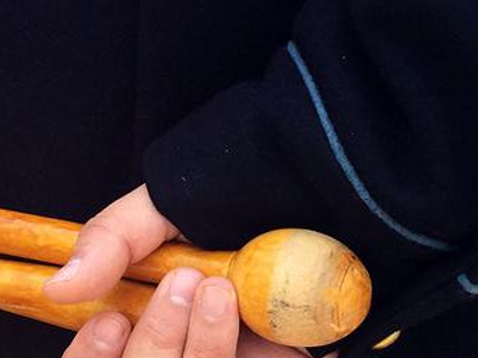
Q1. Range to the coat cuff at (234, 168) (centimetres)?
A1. 94.2

